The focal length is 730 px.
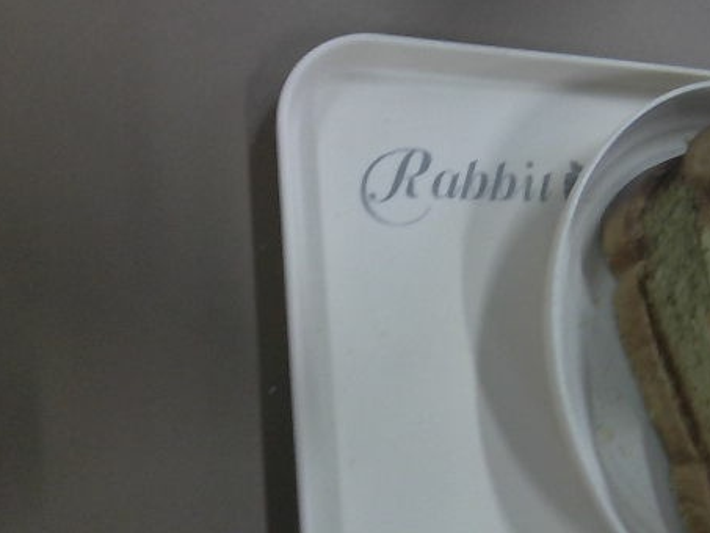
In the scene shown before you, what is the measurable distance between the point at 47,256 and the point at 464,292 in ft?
0.49

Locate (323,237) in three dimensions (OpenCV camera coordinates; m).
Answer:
(-0.012, -0.011, 0.269)

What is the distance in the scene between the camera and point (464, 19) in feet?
1.01

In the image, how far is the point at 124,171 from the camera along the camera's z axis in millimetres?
254

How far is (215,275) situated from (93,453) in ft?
0.23

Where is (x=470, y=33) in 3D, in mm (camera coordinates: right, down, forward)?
(50, -99, 307)

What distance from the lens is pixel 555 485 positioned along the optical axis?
0.28 meters

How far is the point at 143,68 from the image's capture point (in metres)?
0.26

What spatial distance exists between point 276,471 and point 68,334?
0.273ft

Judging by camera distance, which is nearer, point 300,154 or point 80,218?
point 80,218

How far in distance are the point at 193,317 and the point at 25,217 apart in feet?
0.21

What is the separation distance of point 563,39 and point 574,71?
0.070ft

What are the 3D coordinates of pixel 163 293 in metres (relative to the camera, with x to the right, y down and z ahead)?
(-0.066, 0.009, 0.253)

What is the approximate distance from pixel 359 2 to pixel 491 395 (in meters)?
0.16

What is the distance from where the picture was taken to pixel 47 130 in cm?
24.9

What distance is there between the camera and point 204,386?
0.25 meters

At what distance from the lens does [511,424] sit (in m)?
0.28

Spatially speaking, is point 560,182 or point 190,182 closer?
point 190,182

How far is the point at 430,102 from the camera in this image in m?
0.29

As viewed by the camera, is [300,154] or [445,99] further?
[445,99]

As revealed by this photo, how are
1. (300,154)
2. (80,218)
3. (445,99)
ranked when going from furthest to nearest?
(445,99) → (300,154) → (80,218)

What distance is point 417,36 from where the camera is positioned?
297 mm

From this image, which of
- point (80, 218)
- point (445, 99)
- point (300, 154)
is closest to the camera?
point (80, 218)
